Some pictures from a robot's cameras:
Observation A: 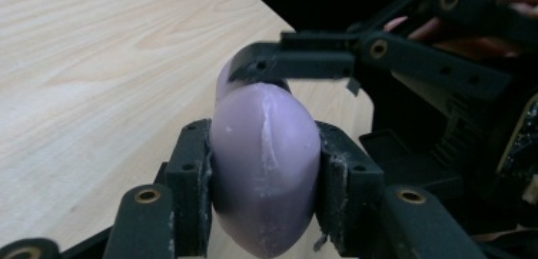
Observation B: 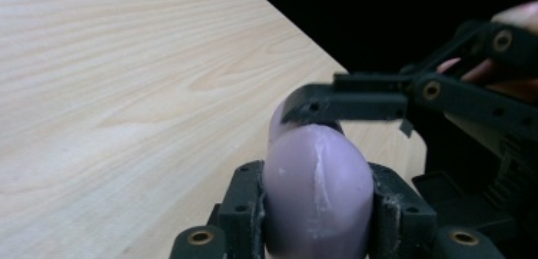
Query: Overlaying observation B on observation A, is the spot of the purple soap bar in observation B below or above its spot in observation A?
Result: below
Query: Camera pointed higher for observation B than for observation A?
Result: yes
